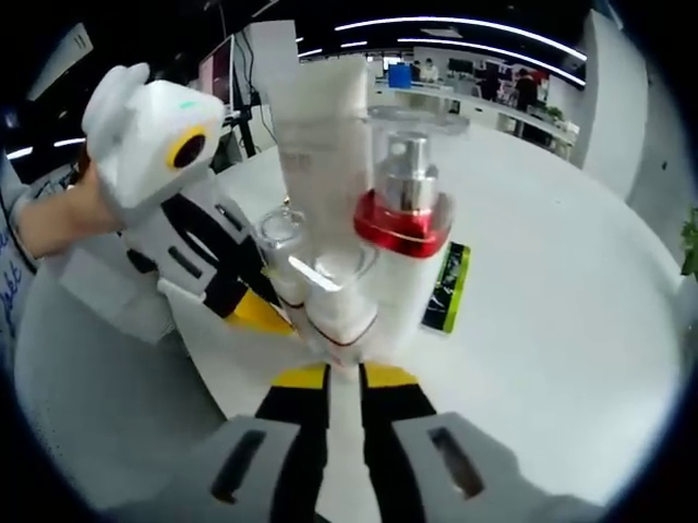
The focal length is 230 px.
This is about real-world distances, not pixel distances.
How far is it from point (316, 385) over to point (357, 389)?
Just about 8.9 cm.
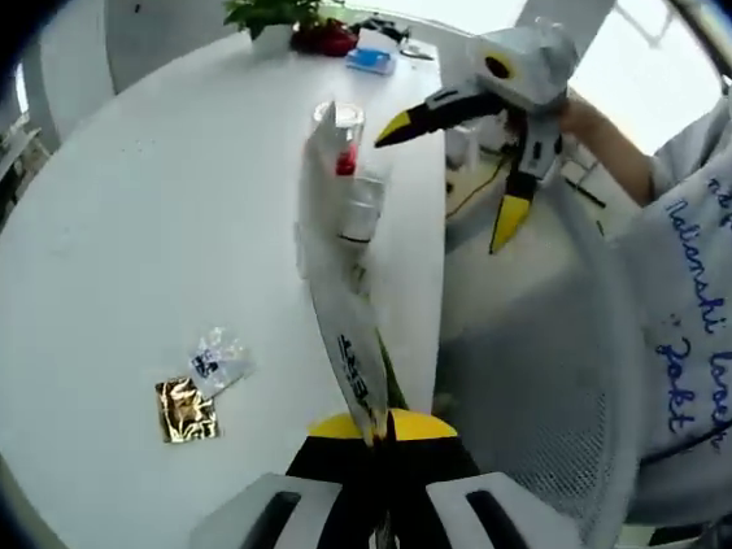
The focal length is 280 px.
How far is it from point (371, 60) over to point (249, 113)?
Just about 42.1 cm.
